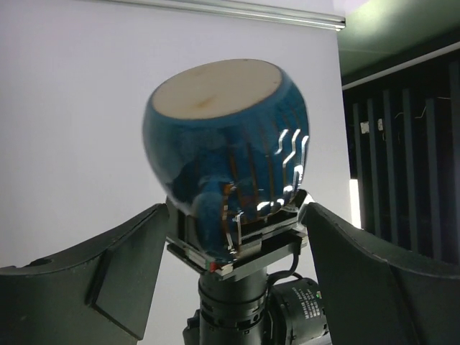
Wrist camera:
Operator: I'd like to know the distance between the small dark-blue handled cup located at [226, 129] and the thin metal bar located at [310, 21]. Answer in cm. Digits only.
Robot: 89.5
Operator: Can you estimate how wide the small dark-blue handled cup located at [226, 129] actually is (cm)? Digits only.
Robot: 7.9
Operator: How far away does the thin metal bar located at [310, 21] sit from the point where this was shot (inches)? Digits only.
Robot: 33.4
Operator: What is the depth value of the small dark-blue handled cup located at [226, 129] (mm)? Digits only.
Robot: 112
